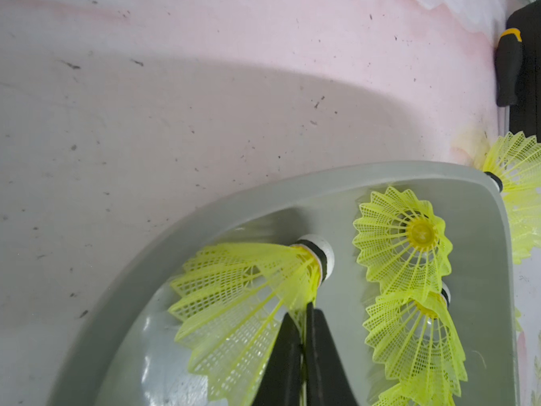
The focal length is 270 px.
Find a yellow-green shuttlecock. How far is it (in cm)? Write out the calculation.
Pixel: (401, 241)
Opposite edges: (394, 292), (412, 191)
Apparent size = sqrt((412 - 394)^2 + (292 - 191)^2) = 103 px
Real size ≈ 6.3 cm
Depth = focal length * real size / apparent size = 270 * 6.3 / 103 = 16.5 cm
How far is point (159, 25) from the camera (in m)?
0.122
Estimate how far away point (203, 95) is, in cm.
13.2
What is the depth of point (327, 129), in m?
0.177
